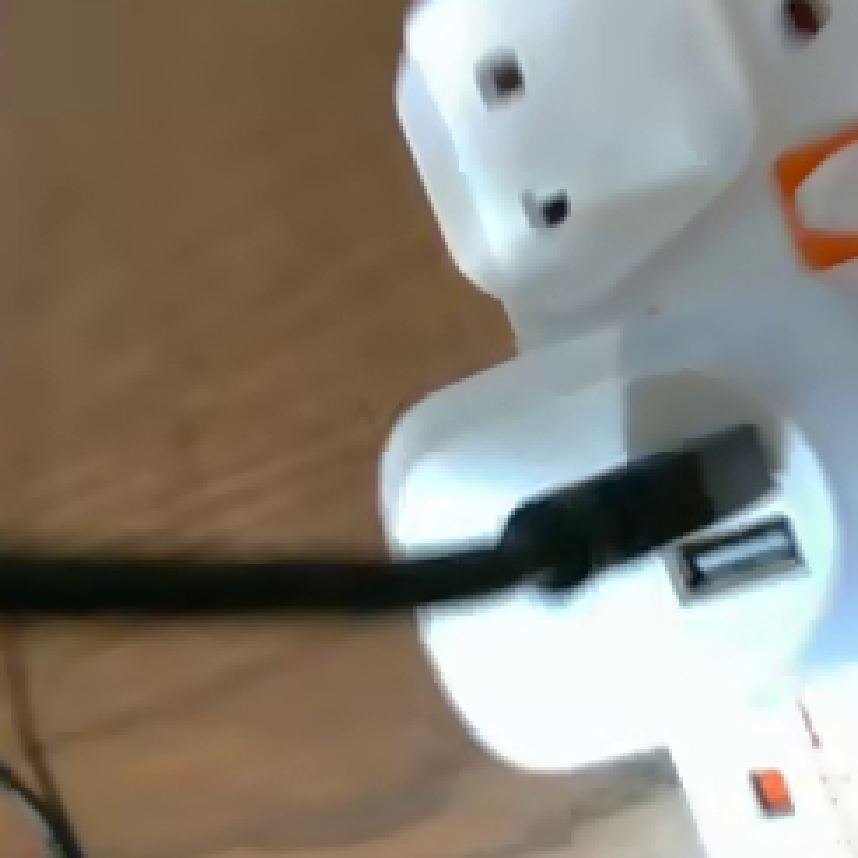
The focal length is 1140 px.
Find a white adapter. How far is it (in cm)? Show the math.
Position in the image: (576, 33)
Edges: (418, 161), (735, 37)
Apparent size = sqrt((735 - 418)^2 + (161 - 37)^2) = 340 px
Actual size ≈ 4.6 cm
Depth = focal length * actual size / apparent size = 1140 * 4.6 / 340 = 15.4 cm
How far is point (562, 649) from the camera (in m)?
0.135
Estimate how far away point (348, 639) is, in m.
0.214
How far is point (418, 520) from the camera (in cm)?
13.9
